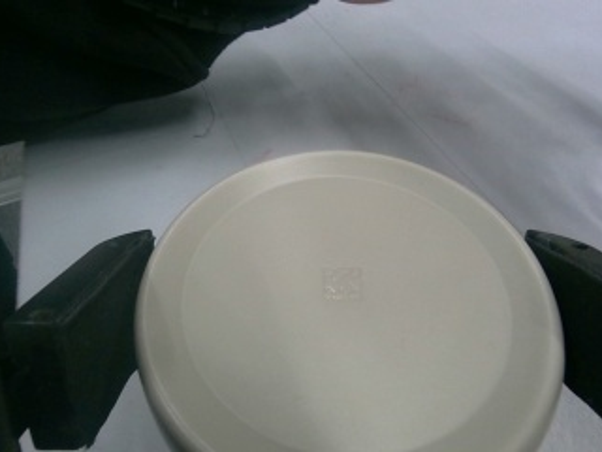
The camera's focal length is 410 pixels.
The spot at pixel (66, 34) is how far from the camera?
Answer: ~181mm
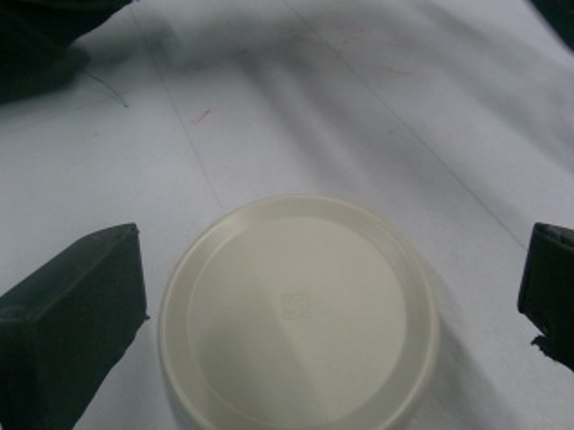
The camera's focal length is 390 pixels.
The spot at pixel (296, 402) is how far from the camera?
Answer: ~104mm
